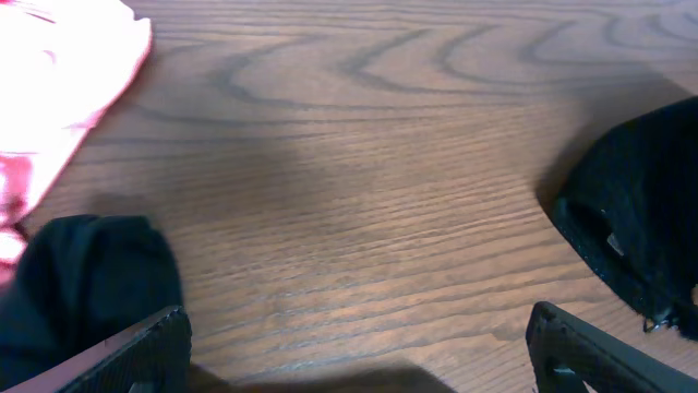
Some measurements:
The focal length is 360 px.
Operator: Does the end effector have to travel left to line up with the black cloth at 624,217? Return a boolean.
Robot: false
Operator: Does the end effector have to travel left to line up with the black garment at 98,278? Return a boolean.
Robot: true
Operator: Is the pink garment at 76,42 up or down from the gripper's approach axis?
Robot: Move up.
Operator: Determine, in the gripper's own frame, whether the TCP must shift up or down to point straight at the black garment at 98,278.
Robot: Shift down.
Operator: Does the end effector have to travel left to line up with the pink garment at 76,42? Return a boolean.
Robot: true
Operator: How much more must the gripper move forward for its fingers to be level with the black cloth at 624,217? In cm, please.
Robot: Estimated 18.0 cm.
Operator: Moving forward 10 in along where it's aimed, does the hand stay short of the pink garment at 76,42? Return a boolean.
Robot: false
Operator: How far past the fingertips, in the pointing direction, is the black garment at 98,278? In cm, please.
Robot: Roughly 6.7 cm.
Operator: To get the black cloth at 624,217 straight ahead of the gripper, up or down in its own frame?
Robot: It's down in the gripper's frame.
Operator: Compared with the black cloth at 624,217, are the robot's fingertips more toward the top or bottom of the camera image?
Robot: The robot's fingertips are nearer the bottom of the camera image than the black cloth at 624,217.
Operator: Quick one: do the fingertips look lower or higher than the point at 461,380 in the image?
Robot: The fingertips are higher in the image.
